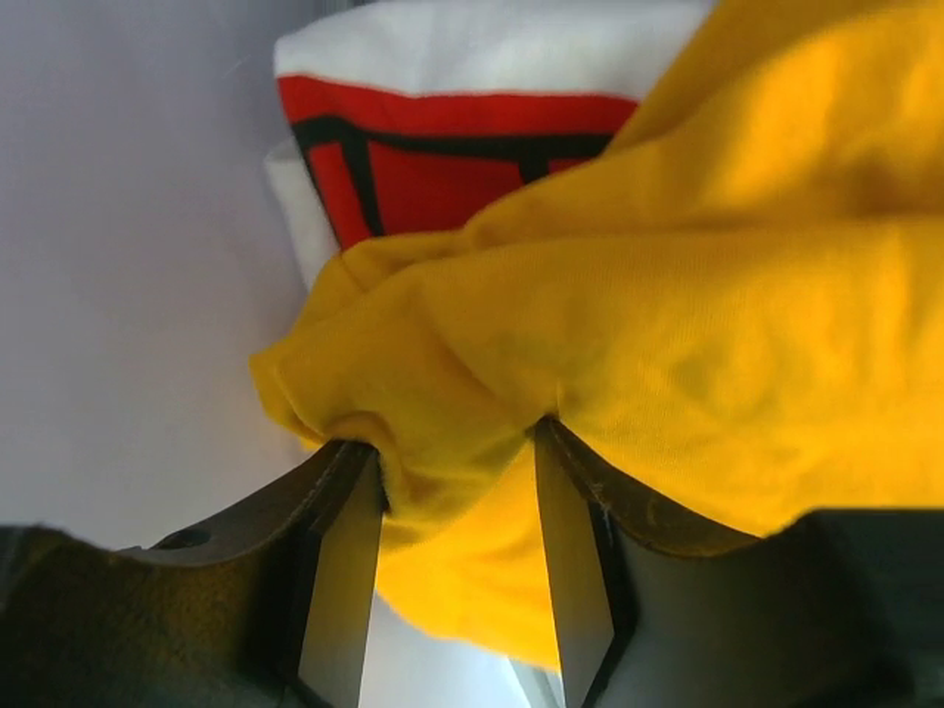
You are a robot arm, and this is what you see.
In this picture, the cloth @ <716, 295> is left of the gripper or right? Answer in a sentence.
To center on the cloth @ <716, 295>, the arm must translate right.
